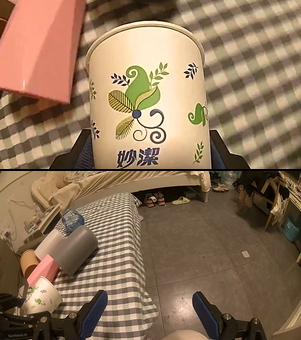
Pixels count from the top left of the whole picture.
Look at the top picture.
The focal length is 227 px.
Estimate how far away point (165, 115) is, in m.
0.088
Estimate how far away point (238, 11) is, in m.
0.176
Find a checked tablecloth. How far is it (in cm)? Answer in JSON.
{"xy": [249, 32], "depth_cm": 17.2}
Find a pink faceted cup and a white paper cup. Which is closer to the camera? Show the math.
Pink faceted cup: at (43, 35), depth ≈ 13.1 cm
White paper cup: at (148, 112), depth ≈ 8.8 cm
Compare the depths: 8.8 < 13.1
Closer to the camera: white paper cup
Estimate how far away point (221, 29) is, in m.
0.175
